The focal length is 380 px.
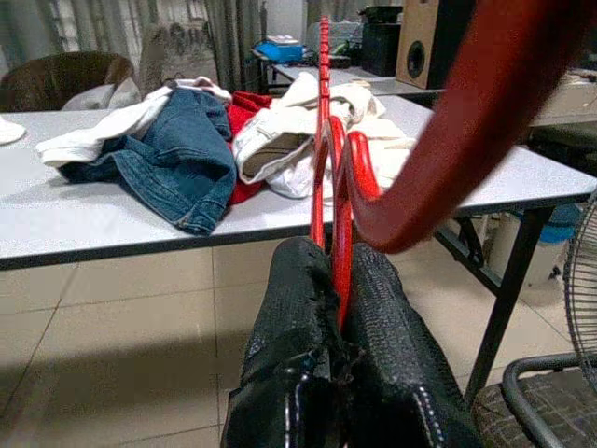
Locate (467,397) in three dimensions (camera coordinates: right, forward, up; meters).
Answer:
(0.373, 0.814, -0.380)

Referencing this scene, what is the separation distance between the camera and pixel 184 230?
408 millimetres

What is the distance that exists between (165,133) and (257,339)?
1.510 feet

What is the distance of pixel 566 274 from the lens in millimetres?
501

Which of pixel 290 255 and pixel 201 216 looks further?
pixel 201 216

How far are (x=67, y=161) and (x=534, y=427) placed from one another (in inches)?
27.80

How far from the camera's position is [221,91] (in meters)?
0.620

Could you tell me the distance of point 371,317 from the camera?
0.064m

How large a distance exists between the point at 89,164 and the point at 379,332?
0.542 meters

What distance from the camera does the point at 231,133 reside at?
0.541 meters

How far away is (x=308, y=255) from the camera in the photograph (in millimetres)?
75

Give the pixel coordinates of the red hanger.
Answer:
[342, 178]

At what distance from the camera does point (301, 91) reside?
608 mm

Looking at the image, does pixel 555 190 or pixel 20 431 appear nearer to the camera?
pixel 555 190

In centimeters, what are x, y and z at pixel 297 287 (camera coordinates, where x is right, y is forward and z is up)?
(0.0, 6.7, -1.2)

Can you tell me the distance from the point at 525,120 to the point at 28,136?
3.016ft

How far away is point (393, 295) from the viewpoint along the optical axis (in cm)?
6.9

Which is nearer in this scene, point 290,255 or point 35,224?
point 290,255
